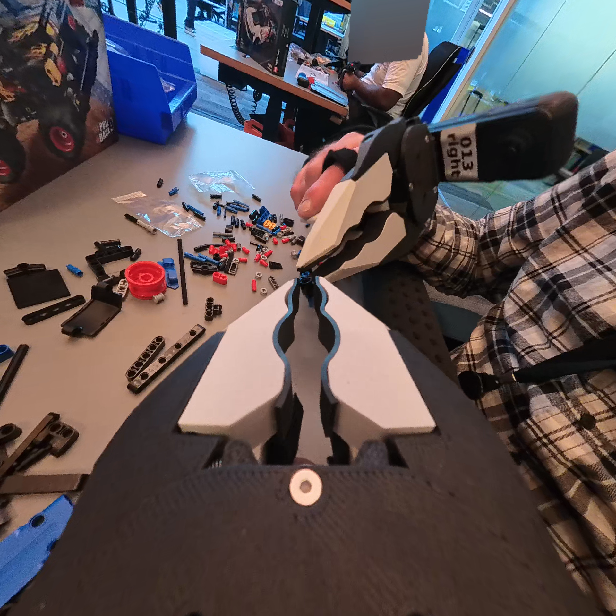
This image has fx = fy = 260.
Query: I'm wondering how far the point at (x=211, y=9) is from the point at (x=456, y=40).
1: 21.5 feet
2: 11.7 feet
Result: 2
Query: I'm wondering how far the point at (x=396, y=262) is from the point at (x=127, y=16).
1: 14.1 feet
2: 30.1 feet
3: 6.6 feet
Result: 1
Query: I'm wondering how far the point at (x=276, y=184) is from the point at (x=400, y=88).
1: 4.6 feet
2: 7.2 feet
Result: 1
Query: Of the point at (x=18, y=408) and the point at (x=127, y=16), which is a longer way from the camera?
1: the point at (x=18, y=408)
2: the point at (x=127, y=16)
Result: 2
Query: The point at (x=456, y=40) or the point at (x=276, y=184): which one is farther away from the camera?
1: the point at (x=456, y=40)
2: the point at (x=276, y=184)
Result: 1
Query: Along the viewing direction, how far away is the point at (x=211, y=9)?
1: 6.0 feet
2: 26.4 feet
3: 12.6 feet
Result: 3
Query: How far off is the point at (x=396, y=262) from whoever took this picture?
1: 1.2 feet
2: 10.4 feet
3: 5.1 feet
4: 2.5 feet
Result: 1
